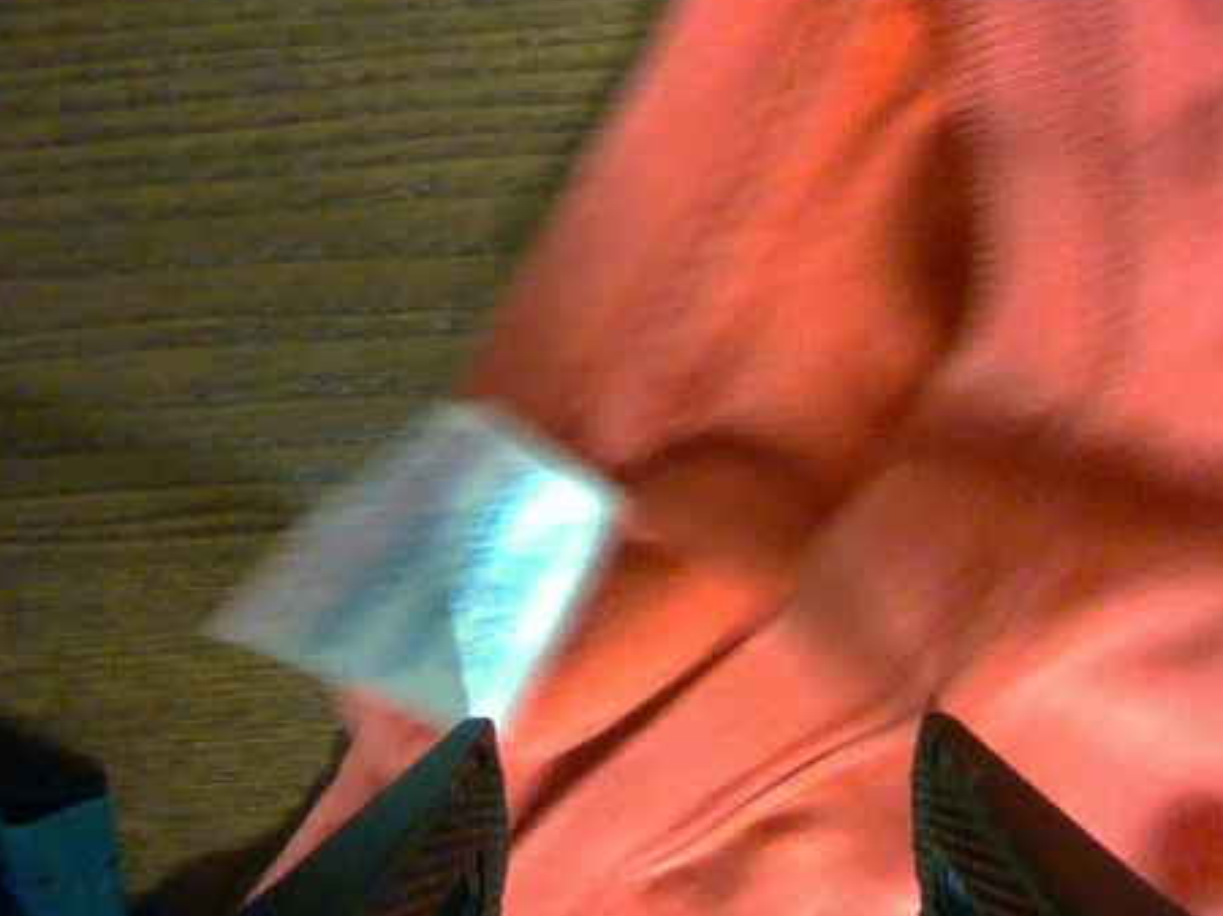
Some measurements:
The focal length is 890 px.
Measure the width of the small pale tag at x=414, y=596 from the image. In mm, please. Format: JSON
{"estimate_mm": 38}
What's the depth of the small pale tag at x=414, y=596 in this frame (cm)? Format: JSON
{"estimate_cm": 12.6}
